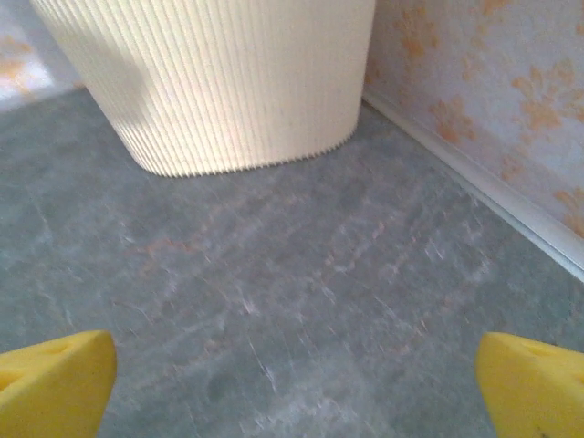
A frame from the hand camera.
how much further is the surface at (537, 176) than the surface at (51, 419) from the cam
21.1 cm
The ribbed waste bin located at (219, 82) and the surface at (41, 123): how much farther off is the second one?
12.8 cm
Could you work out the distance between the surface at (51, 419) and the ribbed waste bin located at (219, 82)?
18.9 cm
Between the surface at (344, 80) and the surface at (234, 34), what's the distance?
8.5 cm
